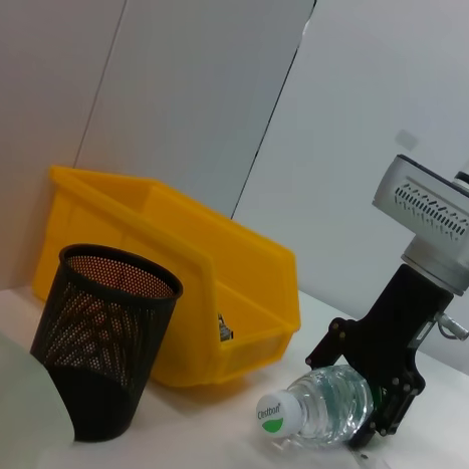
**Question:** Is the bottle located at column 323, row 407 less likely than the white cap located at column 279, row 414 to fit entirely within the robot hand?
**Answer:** yes

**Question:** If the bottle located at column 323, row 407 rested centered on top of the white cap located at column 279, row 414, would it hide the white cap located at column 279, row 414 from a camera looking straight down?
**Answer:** yes

